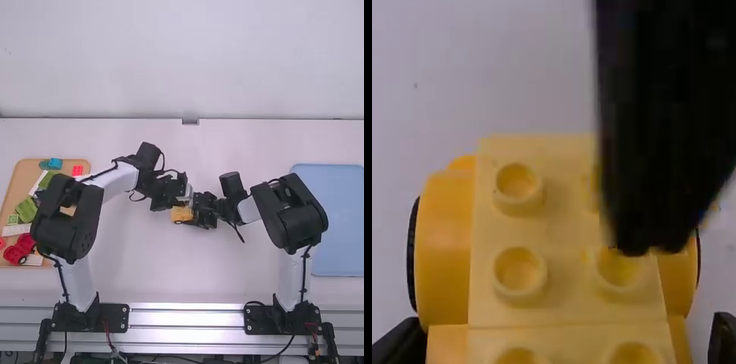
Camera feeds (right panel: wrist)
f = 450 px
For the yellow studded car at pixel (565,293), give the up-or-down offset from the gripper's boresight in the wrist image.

up 2.8cm

